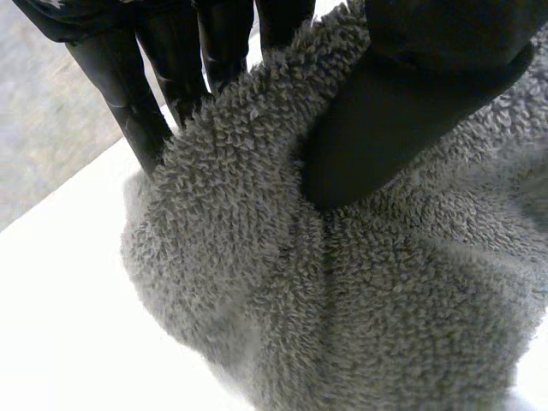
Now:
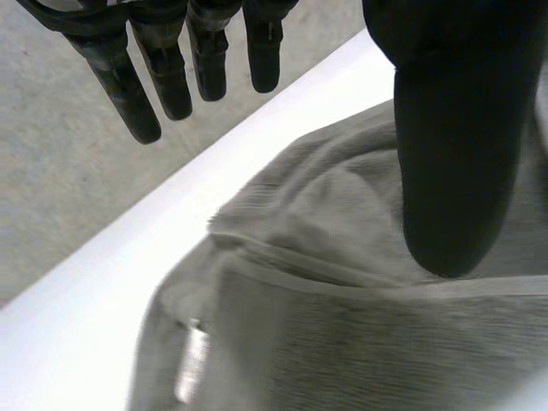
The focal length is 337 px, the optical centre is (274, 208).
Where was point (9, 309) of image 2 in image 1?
out of view
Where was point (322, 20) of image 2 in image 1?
out of view
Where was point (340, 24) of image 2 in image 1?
out of view
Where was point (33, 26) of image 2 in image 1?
out of view
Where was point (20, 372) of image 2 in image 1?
out of view
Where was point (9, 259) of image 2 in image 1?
out of view
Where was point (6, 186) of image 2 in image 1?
out of view
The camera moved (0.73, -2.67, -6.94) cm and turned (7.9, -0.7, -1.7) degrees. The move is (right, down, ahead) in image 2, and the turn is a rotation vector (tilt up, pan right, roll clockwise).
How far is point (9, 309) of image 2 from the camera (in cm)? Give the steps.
Match in image 1: out of view, so can't triangulate
Depth ≈ 61.0 cm
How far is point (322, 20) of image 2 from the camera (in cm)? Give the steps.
Match in image 1: out of view, so can't triangulate
Depth ≈ 83.7 cm
